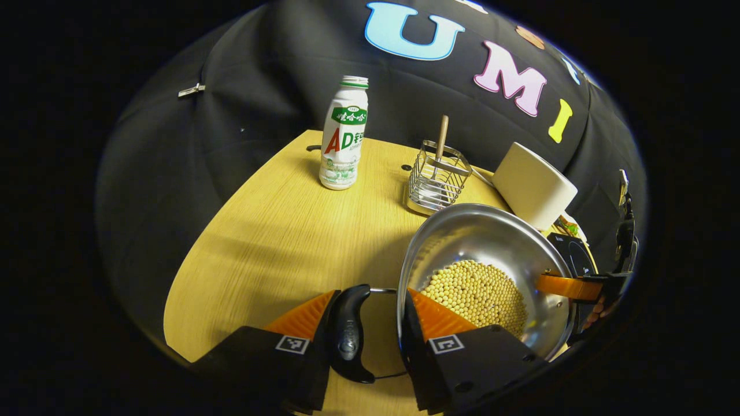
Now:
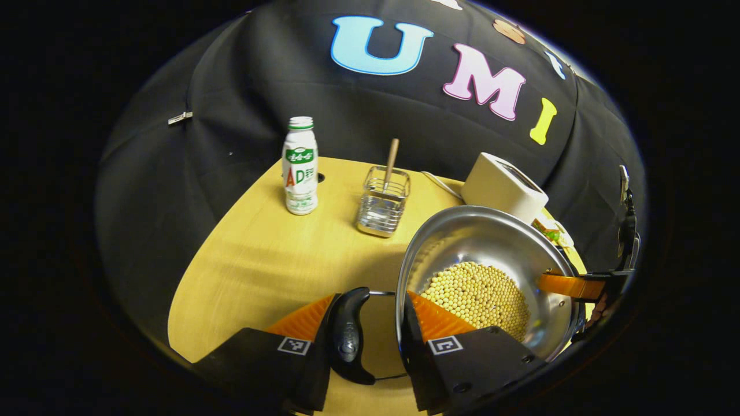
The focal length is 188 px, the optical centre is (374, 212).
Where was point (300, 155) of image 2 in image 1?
[352, 115]
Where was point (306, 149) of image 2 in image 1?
[360, 110]
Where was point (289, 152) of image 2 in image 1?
[339, 111]
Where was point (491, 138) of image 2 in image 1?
[515, 132]
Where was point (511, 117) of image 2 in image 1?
[533, 113]
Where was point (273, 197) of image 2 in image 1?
[300, 169]
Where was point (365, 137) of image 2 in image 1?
[392, 119]
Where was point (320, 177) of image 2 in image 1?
hidden
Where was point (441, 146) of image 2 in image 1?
[468, 135]
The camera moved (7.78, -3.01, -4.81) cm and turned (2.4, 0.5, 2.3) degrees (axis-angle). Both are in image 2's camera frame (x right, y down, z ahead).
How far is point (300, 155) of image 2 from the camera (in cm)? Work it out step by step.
In image 1: (352, 115)
Lens distortion: too large to triangulate
Depth: about 26.0 cm
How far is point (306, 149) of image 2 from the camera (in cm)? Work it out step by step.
In image 1: (360, 110)
Lens distortion: too large to triangulate
Depth: about 26.0 cm
